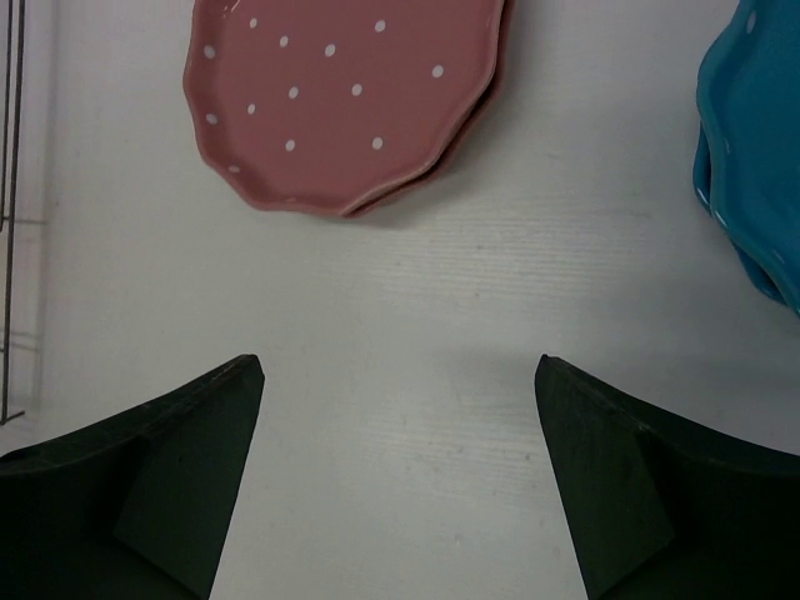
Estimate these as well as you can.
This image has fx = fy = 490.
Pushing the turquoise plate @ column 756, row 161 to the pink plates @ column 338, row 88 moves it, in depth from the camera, farther
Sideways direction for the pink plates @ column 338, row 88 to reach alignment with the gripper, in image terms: right.
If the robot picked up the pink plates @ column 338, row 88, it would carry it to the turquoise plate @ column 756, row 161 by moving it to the right in the frame.
